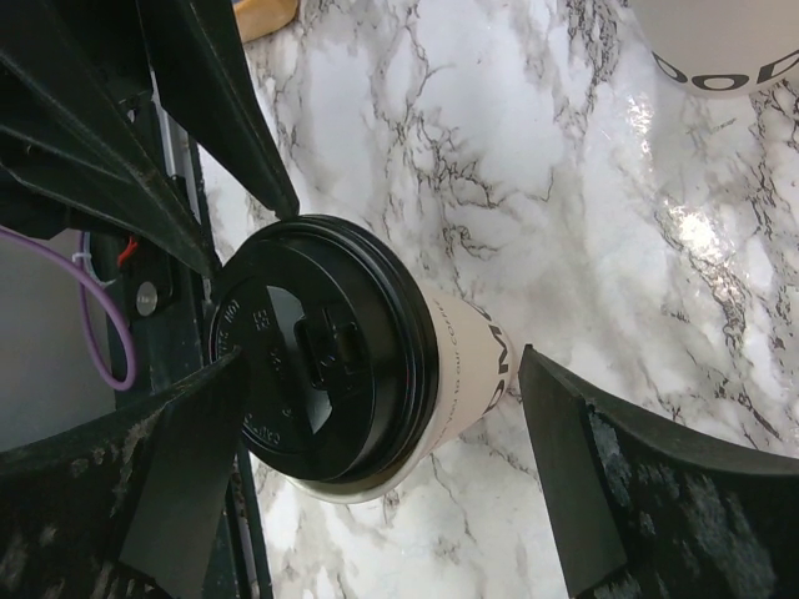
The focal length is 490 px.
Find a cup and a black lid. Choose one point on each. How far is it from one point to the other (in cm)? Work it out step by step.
Cup: pixel (722, 49), depth ≈ 17.2 cm
Black lid: pixel (326, 315), depth ≈ 14.2 cm
Gap in the image plane ≈ 16.5 cm
Depth gap = 17.2 − 14.2 = 3.0 cm
Total distance = √(gap in the image plane² + depth gap²) = √(16.5² + 3.0²) = 16.8 cm
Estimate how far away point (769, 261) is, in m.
0.198
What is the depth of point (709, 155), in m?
0.212
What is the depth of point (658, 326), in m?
0.218
